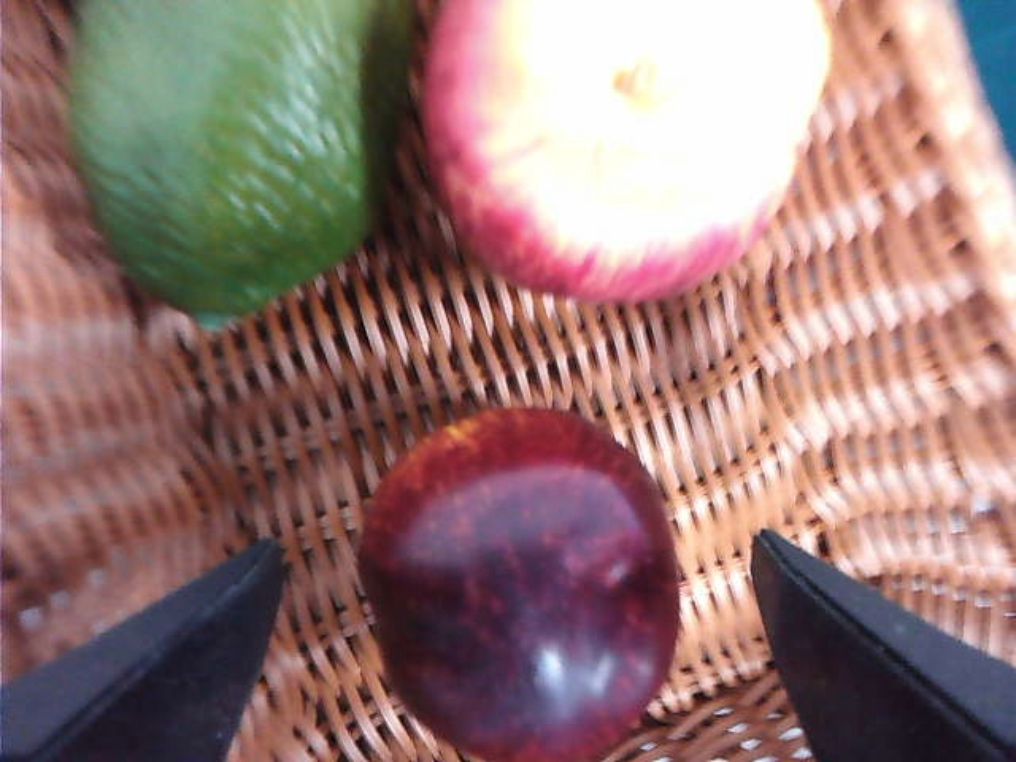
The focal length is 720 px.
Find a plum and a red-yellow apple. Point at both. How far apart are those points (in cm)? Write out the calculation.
Plum: at (523, 589), depth ≈ 11.2 cm
Red-yellow apple: at (627, 129), depth ≈ 11.2 cm
Offset in the image plane ≈ 7.3 cm
Depth offset = 11.2 − 11.2 = 0.0 cm
Straight-line distance = √(offset in the image plane² + depth offset²) = √(7.3² + 0.0²) = 7.3 cm
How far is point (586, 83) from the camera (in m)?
0.11
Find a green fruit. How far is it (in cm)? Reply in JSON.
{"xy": [224, 134], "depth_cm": 11.6}
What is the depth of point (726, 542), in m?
0.18
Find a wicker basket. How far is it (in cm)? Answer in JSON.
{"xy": [794, 365], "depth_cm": 17.4}
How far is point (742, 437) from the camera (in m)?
0.18
